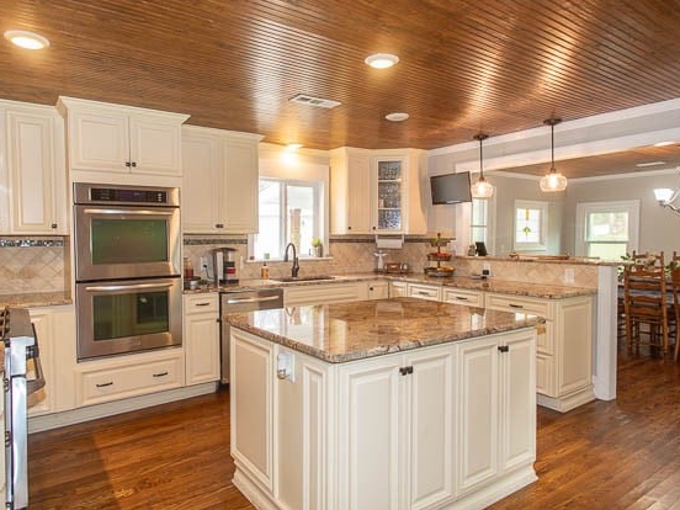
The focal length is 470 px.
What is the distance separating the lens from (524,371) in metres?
2.62

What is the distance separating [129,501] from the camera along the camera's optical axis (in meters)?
2.42

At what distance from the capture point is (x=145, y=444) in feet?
10.2

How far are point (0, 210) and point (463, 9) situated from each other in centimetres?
336

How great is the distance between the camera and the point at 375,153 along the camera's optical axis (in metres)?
5.48

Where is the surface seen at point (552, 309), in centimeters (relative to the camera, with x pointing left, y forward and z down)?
(-165, 376, 43)

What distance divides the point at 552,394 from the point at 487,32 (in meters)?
2.77

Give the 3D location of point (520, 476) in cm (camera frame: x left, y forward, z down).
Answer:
(-98, 264, 121)

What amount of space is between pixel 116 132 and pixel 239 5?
1.96m

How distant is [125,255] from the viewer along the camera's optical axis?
361 centimetres

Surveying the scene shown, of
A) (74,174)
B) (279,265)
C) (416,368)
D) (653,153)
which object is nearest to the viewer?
(416,368)

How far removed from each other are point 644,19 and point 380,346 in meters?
2.03

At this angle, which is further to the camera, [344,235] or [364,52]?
[344,235]

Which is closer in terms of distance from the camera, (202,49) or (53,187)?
(202,49)

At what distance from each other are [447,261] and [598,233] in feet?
16.8

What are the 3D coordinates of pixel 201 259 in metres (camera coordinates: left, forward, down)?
(1.36, 4.58, 0.04)

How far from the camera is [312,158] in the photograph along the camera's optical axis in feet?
17.8

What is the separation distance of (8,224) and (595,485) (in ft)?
13.8

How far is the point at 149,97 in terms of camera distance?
3353 mm

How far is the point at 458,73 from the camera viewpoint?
9.86 ft

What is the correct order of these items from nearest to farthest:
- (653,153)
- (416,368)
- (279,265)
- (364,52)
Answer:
(416,368) < (364,52) < (279,265) < (653,153)

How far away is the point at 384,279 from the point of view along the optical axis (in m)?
5.25
